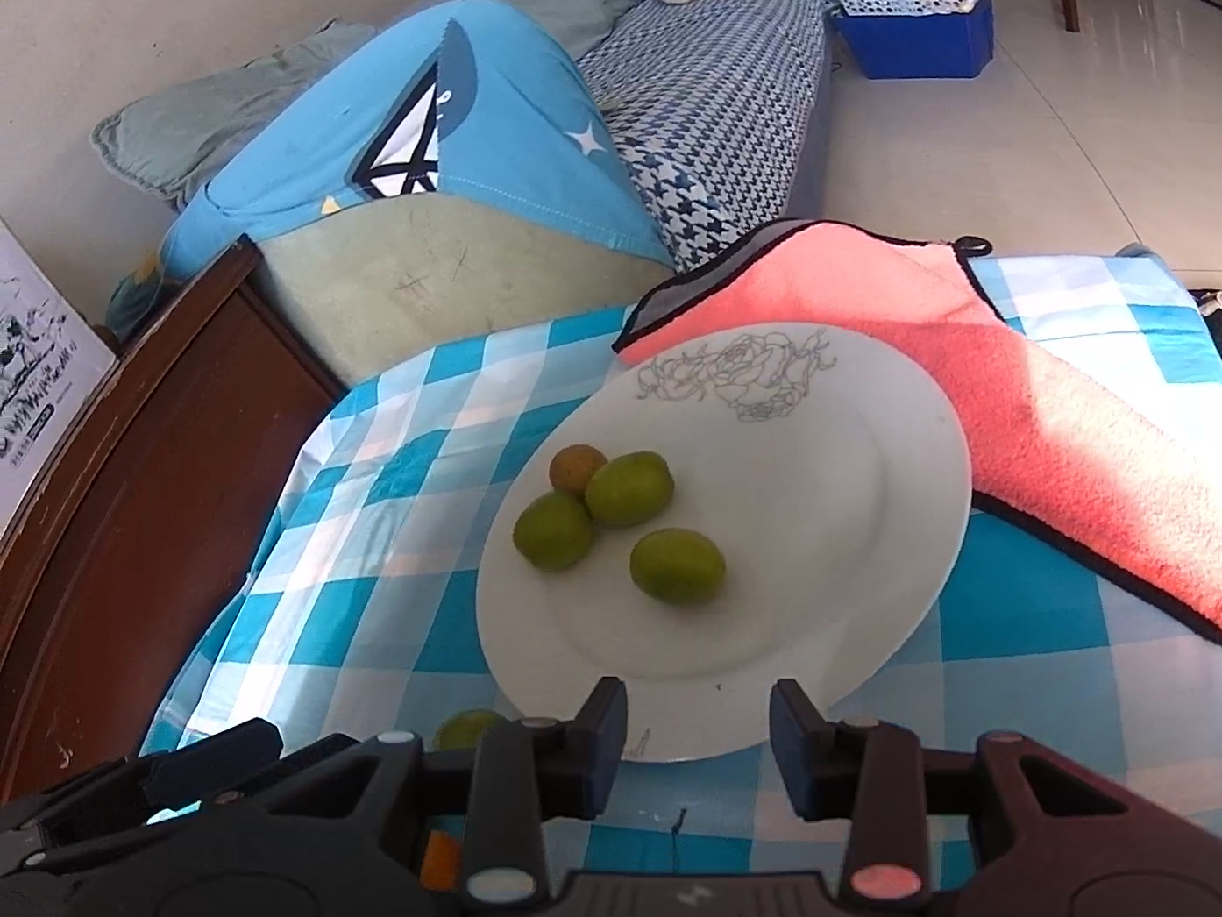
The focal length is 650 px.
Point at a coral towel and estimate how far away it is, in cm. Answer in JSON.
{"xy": [1063, 459], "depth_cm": 18.7}
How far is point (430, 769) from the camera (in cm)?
8.5
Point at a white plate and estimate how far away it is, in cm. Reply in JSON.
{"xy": [811, 447], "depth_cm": 25.4}
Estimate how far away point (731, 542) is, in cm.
24.6
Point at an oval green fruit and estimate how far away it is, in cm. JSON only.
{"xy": [674, 565], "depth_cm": 22.3}
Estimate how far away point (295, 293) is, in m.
0.438
